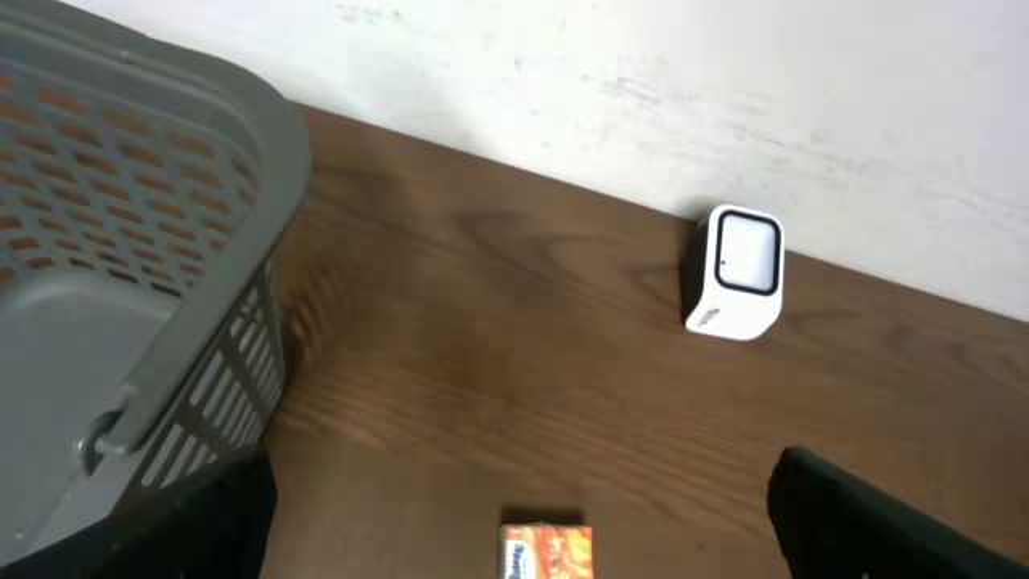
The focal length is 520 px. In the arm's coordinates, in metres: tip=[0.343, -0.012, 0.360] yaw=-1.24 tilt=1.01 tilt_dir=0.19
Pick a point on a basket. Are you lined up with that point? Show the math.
Basket: pixel (140, 402)
Where the gripper would land if lowered vertically: (405, 569)
Error right in the picture ≈ -0.108 m
Error up in the picture ≈ 0.036 m
Picture right, in the arm's axes = (cos(yaw), sin(yaw)) = (cos(-1.24), sin(-1.24)) = (0.325, -0.946)
Picture up, in the arm's axes = (-sin(yaw), cos(yaw)) = (0.946, 0.325)
Move = error right × picture right + error up × picture up = -0.108 × (0.325, -0.946) + 0.036 × (0.946, 0.325) = (-0.001, 0.114) m
Goal = tip + move = (0.343, -0.012) + (-0.001, 0.114) = (0.342, 0.102) m
Distance to move = √((-0.001)² + 0.114²) = 0.114 m
Lined up (within 0.02 m)? 0.114 ≥ 0.02, so no
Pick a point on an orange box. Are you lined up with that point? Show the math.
Orange box: pixel (549, 552)
Where the gripper would land if lowered vertically: (405, 569)
Error right in the picture ≈ 0.107 m
Error up in the picture ≈ 0.013 m
Picture right, in the arm's axes = (cos(yaw), sin(yaw)) = (cos(-1.24), sin(-1.24)) = (0.325, -0.946)
Picture up, in the arm's axes = (-sin(yaw), cos(yaw)) = (0.946, 0.325)
Move = error right × picture right + error up × picture up = 0.107 × (0.325, -0.946) + 0.013 × (0.946, 0.325) = (0.047, -0.097) m
Goal = tip + move = (0.343, -0.012) + (0.047, -0.097) = (0.390, -0.109) m
Distance to move = √(0.047² + (-0.097)²) = 0.108 m
Lined up (within 0.02 m)? 0.108 ≥ 0.02, so no
